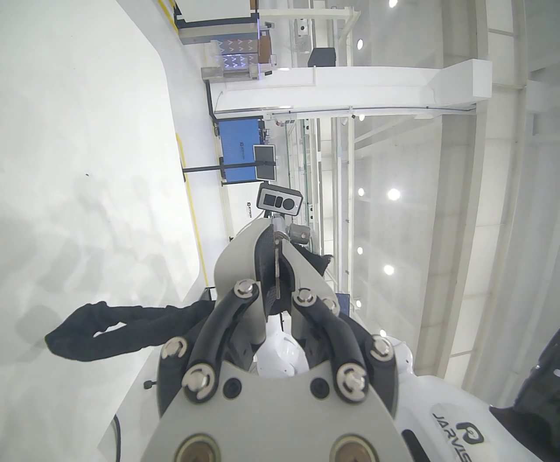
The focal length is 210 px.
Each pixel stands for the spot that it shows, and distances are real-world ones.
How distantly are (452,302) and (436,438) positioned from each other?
5.29m

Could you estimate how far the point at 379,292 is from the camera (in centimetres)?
507.2

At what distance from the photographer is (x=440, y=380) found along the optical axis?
370 millimetres

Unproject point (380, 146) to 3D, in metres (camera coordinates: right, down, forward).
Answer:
(2.234, -2.000, 4.396)

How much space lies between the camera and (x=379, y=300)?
511.2cm

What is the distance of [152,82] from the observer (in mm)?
439

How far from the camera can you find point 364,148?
4.69 m

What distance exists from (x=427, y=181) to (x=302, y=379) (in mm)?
4809

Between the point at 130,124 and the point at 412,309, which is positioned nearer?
the point at 130,124

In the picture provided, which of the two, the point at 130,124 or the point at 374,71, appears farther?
the point at 374,71

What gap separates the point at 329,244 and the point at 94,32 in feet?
20.26

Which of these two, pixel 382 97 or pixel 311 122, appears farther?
pixel 311 122

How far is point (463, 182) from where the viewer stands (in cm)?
367.9

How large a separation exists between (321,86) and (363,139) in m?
1.64

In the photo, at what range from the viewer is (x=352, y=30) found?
13.124ft

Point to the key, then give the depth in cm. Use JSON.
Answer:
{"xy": [276, 267], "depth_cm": 12.0}

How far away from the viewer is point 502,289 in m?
3.59

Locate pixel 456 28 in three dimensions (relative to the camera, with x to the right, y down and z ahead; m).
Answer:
(2.992, -3.522, 2.996)
